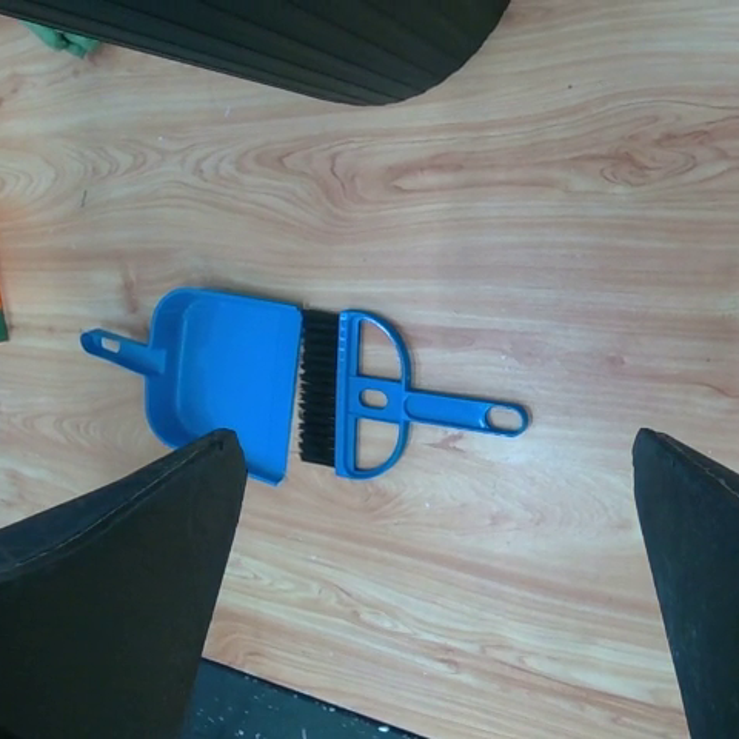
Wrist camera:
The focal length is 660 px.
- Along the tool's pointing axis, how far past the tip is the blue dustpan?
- approximately 22.2 centimeters
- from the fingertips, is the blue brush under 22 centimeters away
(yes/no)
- no
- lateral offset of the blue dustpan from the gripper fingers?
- left: 15.4 centimeters
